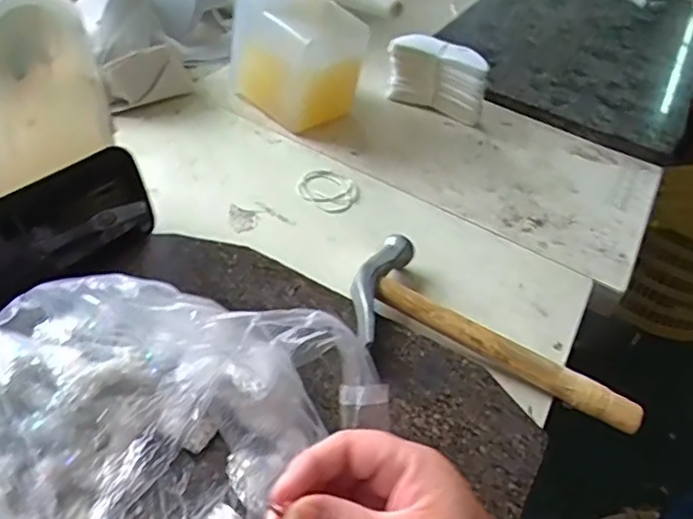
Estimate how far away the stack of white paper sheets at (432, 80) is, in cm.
77.9
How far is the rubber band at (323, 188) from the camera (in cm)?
61.4
